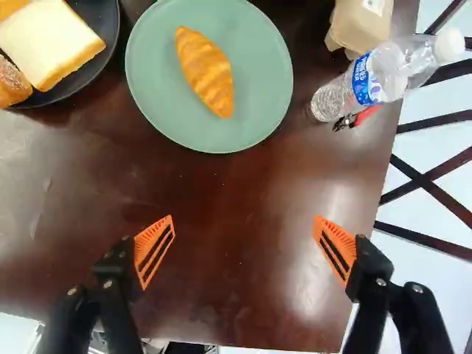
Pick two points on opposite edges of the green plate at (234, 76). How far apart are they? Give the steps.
True size ≈ 25.5 cm
Endpoints: (127, 76), (292, 76)
Apparent size = 292 - 127 = 165 px
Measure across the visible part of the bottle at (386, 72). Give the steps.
True size ≈ 6.6 cm
Endpoints: (372, 49), (401, 97)
Apparent size = √((401 - 372)² + (97 - 49)²) = 56 px
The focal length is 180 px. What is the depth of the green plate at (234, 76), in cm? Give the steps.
Depth = focal length × true size / apparent size = 180 × 25.5 / 165 = 27.8 cm
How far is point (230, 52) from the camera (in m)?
0.288
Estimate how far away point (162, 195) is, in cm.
27.7
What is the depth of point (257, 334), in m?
0.311
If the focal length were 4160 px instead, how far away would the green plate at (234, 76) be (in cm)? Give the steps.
Depth = focal length × true size / apparent size = 4160 × 25.5 / 165 = 642.9 cm
